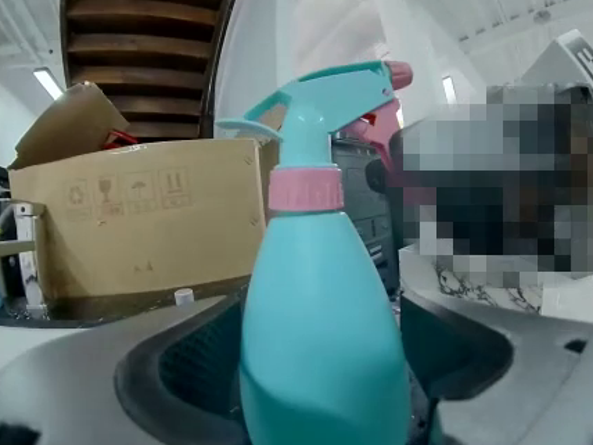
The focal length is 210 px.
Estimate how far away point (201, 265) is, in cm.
36.0
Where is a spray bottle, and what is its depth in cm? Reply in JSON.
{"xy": [322, 356], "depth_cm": 5.3}
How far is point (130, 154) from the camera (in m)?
0.282
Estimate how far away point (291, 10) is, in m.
0.796
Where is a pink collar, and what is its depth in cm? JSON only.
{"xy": [306, 187], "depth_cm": 7.3}
